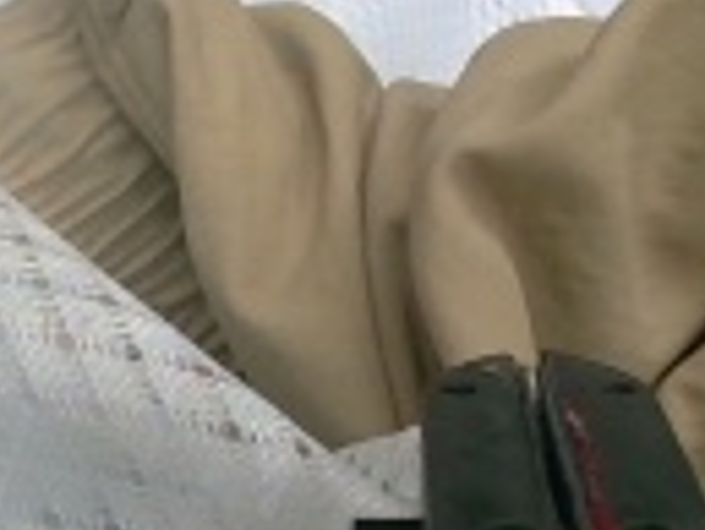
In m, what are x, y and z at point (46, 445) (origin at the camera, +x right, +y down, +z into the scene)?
(-0.036, 0.021, 0.140)

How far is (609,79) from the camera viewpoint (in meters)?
0.159

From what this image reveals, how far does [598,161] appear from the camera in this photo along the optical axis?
0.155 meters

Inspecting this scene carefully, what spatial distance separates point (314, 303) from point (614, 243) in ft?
0.145

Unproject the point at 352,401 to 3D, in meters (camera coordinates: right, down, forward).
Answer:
(0.000, 0.020, 0.169)

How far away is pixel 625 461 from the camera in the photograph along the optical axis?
9.0 centimetres

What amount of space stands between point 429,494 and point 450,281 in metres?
0.075

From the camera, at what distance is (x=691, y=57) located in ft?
0.519

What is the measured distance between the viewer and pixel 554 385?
0.108 meters

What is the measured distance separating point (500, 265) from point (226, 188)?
1.68 inches

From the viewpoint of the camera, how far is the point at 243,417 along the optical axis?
13.3 cm

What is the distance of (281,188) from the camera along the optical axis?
17.9 centimetres

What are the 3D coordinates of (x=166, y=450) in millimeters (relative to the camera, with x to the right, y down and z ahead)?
(-21, 21, 135)

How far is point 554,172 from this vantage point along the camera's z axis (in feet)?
0.514

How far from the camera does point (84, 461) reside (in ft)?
0.455
